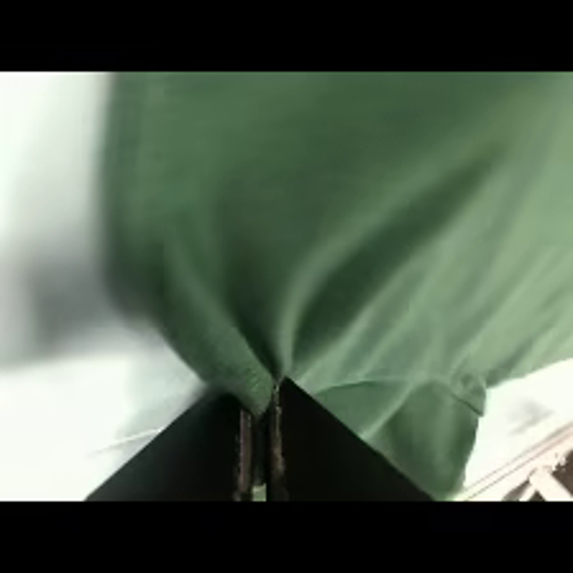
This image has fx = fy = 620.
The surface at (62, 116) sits 112 mm from the camera.
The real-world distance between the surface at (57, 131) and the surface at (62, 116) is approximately 3 mm.
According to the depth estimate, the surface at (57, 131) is 113 mm from the camera.
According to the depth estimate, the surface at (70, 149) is 117 mm from the camera.
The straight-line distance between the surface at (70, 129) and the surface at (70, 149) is 4 mm.
